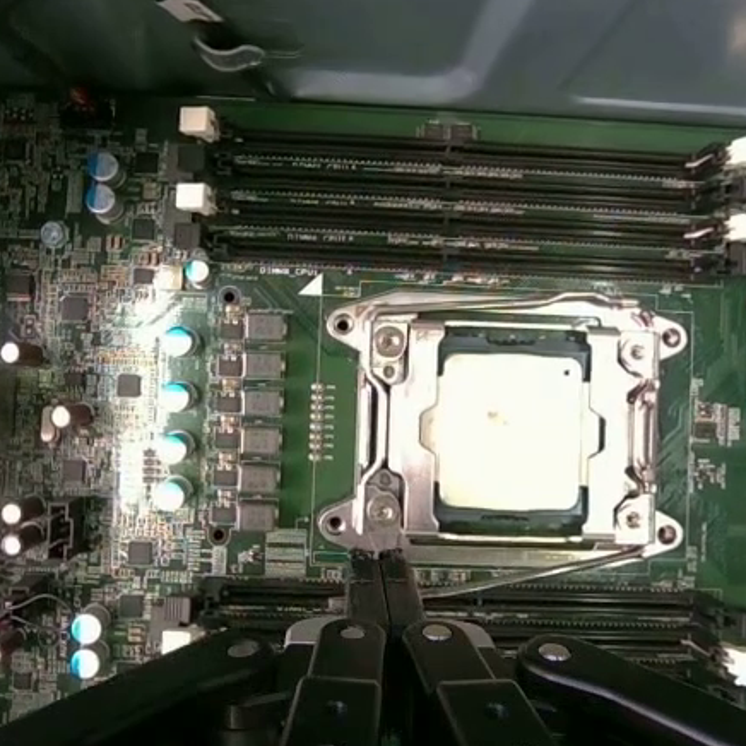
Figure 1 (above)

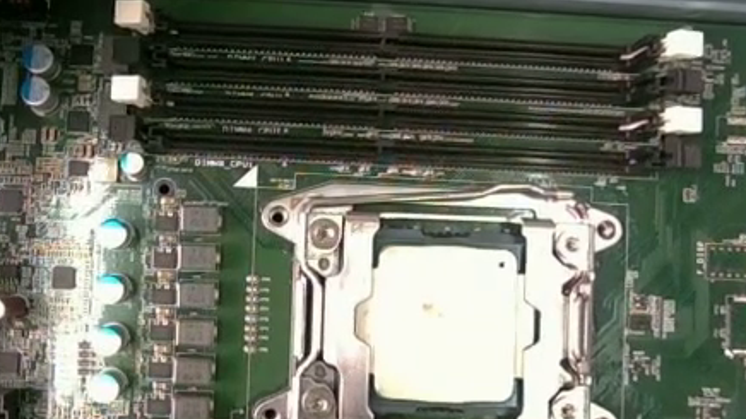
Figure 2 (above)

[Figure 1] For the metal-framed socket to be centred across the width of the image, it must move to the left.
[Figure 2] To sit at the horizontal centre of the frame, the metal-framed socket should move left.
